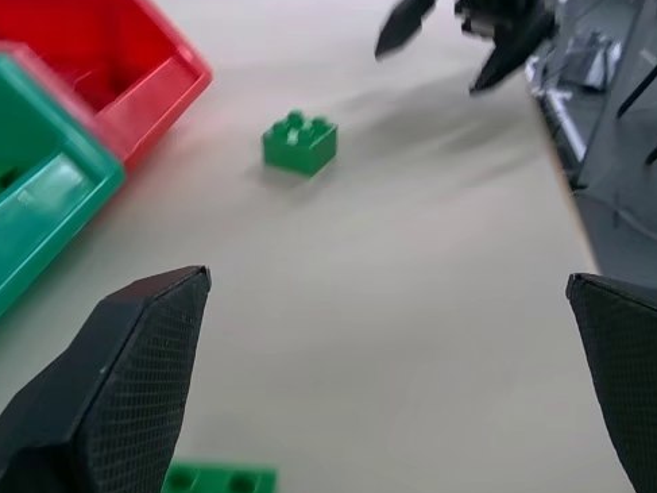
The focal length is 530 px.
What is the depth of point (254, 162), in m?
0.308
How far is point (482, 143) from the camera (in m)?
0.330
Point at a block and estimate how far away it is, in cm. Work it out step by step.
Pixel: (300, 145)
Endpoints: (265, 133), (334, 152)
Span in pixels = √((334 - 265)² + (152 - 133)²) = 72 px
True span ≈ 4.1 cm
Depth = focal length × true span / span in pixels = 530 × 4.1 / 72 = 30.2 cm
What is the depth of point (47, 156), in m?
0.224
